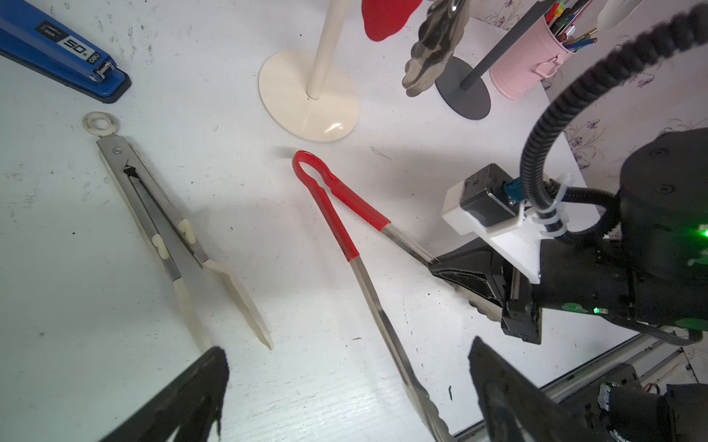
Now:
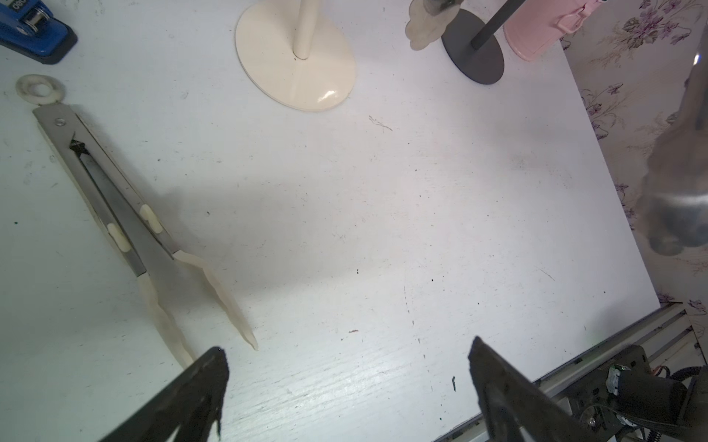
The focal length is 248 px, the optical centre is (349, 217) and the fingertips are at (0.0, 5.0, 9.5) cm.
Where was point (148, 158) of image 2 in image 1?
[183, 180]
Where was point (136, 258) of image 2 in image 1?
[173, 264]
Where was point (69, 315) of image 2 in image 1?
[112, 313]
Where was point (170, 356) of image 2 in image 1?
[197, 354]
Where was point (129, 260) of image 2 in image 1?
[167, 266]
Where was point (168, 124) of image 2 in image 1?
[201, 152]
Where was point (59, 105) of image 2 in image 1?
[115, 137]
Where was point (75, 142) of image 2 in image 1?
[127, 167]
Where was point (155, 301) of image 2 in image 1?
[187, 303]
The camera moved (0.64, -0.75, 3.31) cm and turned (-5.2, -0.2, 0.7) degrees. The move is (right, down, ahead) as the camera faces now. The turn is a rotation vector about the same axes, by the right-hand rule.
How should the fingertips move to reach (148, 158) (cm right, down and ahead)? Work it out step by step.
Match in image 1: (183, 180)
Lens distortion: small
Corrected for the turn = (183, 180) rotated by (5.2, 0.2, -0.7) degrees = (181, 159)
Disparity in x = 181 − 148 = 33 px
Pixels from centre = 181 − 349 = -168 px
Depth = (focal length × move right − pixels from centre × move ahead) ÷ disparity = (248 × 0.64 − (-168) × 3.31) ÷ 33 = (158.72 − (-556.08)) ÷ 33 = 714.8 ÷ 33 = 21.7 cm
Right of the camera ≈ -17.6 cm
Down from the camera ≈ -4.9 cm
Offset = (right, down, depth) − fingertips = (-17.6, -4.9, 21.7) − (0.0, 5.0, 9.5) = (-17.6, -9.9, 12.2) cm
If I closed now, would that point be between the fingertips? no
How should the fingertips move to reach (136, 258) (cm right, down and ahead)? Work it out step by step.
Match in image 1: (173, 264)
Lens distortion: small
Corrected for the turn = (173, 264) rotated by (5.2, 0.2, -0.7) degrees = (177, 243)
Disparity in x = 177 − 136 = 41 px
Pixels from centre = 177 − 349 = -172 px
Depth = (focal length × move right − pixels from centre × move ahead) ÷ disparity = (248 × 0.64 − (-172) × 3.31) ÷ 41 = (158.72 − (-569.32)) ÷ 41 = 728.04 ÷ 41 = 17.8 cm
Right of the camera ≈ -15.3 cm
Down from the camera ≈ 2.7 cm
Offset = (right, down, depth) − fingertips = (-15.3, 2.7, 17.8) − (0.0, 5.0, 9.5) = (-15.3, -2.3, 8.3) cm
If I closed now, would that point be between the fingertips? no
